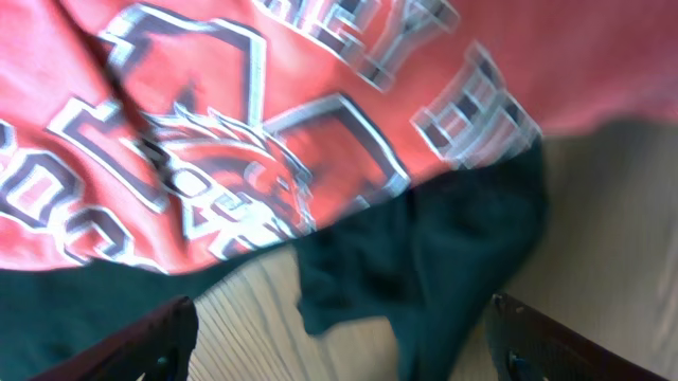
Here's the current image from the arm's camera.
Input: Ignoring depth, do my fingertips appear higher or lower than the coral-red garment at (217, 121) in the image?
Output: lower
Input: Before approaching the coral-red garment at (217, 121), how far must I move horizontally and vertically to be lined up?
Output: 5.6cm left, then 3.2cm up
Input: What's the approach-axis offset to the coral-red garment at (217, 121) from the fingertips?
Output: 8.5cm
